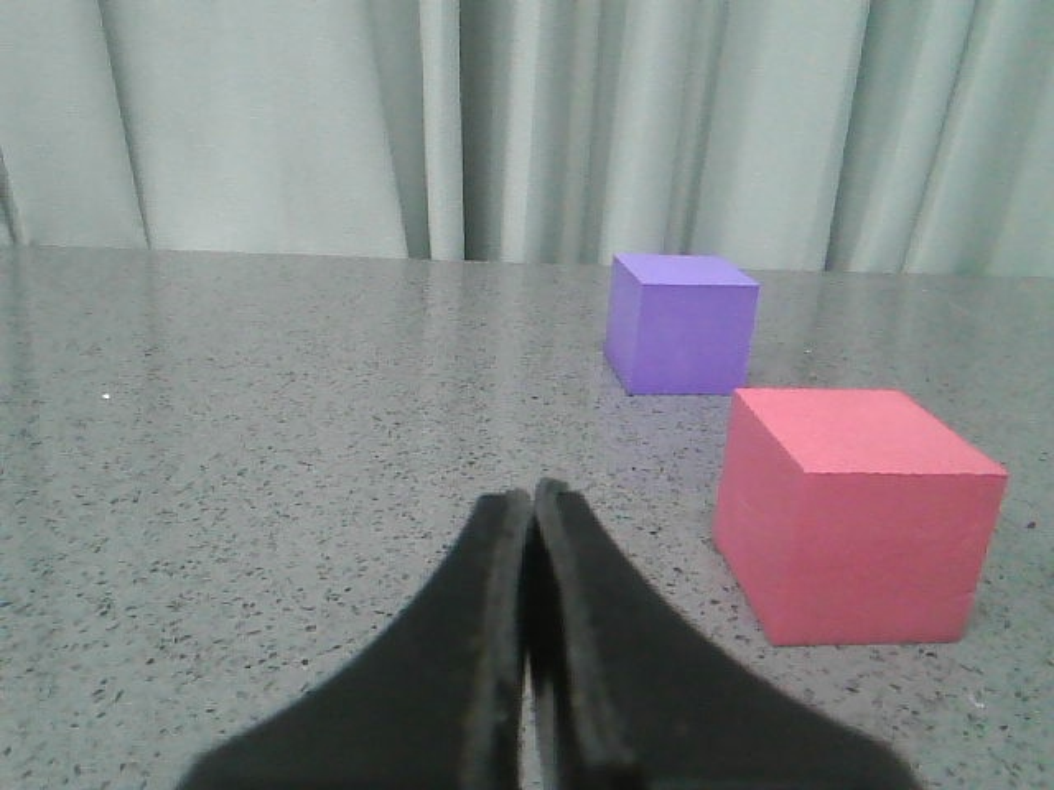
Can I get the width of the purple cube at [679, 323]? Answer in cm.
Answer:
8.0
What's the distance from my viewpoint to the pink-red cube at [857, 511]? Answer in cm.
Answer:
22.7
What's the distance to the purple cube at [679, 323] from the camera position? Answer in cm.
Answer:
40.1
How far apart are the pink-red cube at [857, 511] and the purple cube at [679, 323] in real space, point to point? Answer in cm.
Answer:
18.5
